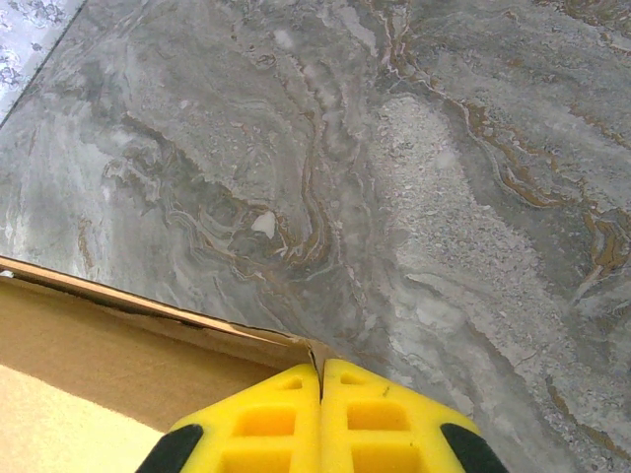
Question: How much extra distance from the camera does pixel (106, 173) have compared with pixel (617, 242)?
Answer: around 8.3 inches

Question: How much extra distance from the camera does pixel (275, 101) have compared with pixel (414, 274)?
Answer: around 3.9 inches

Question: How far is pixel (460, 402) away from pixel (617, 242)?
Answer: around 4.1 inches

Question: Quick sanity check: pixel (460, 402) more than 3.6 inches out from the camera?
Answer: yep

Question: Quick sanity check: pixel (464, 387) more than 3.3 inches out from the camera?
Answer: yep

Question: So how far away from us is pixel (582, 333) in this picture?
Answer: around 6.8 inches

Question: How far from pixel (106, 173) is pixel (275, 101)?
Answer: around 7.8 inches

